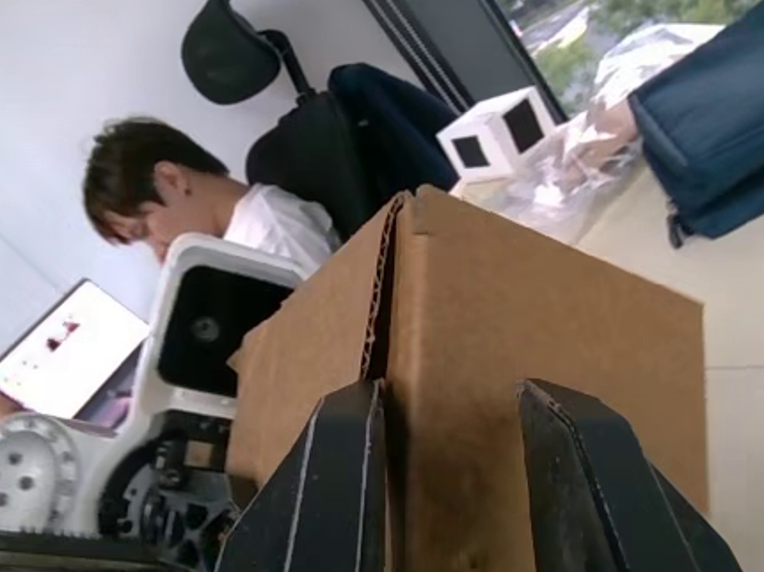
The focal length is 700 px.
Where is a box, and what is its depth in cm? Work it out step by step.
Pixel: (485, 143)
Edges: (454, 164), (544, 107)
Size in the image = √((544 − 454)² + (164 − 107)²) = 107 px
Actual size ≈ 12.0 cm
Depth = focal length × actual size / size in the image = 700 × 12.0 / 107 = 78.5 cm
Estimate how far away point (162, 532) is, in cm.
19.7
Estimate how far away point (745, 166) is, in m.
0.40
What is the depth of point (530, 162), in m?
0.66
